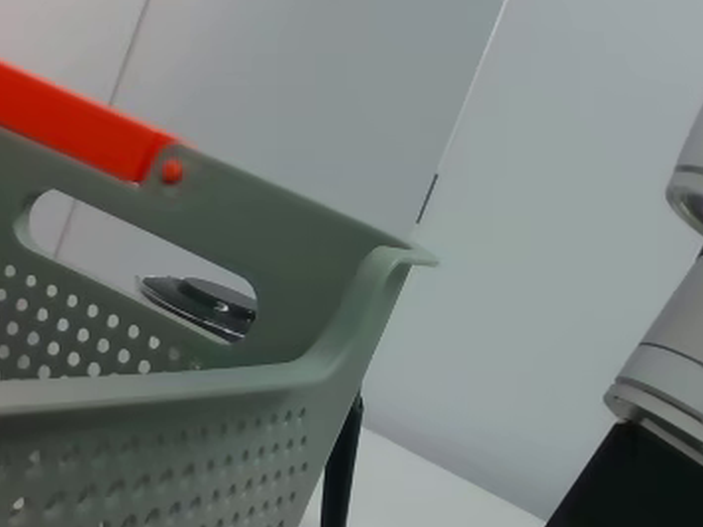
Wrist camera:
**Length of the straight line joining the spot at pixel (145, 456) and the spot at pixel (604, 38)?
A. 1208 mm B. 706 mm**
B

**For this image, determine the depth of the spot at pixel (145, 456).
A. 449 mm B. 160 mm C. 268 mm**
C

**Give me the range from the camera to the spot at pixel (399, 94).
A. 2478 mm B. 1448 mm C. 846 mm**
C

